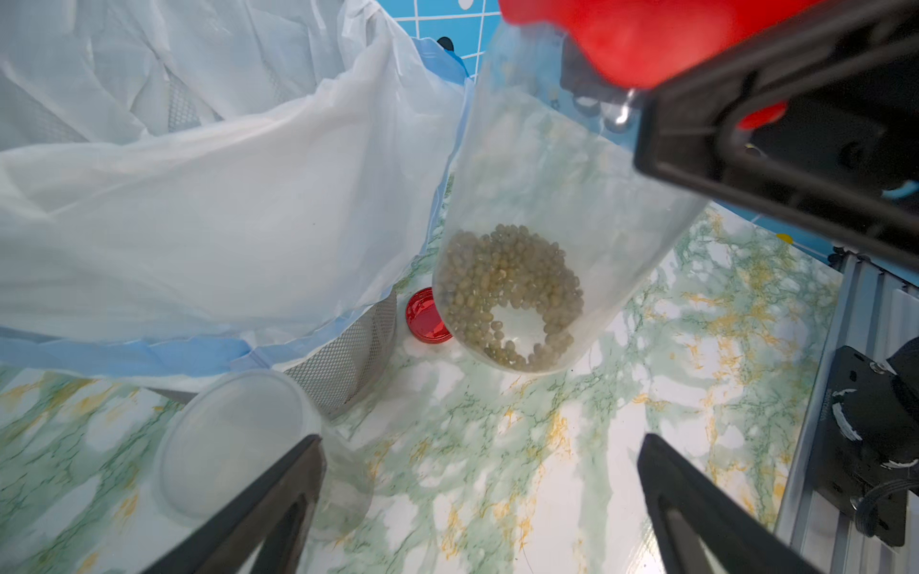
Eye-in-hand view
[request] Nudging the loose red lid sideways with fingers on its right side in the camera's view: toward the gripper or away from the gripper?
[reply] Away from the gripper
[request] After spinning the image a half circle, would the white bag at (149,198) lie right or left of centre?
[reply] Right
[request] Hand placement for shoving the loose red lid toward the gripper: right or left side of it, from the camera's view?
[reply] Left
